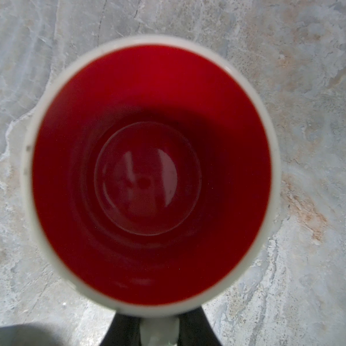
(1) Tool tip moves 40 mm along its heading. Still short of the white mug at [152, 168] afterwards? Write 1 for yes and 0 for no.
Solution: 1
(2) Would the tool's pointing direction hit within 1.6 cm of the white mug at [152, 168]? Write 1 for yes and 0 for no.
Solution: 0
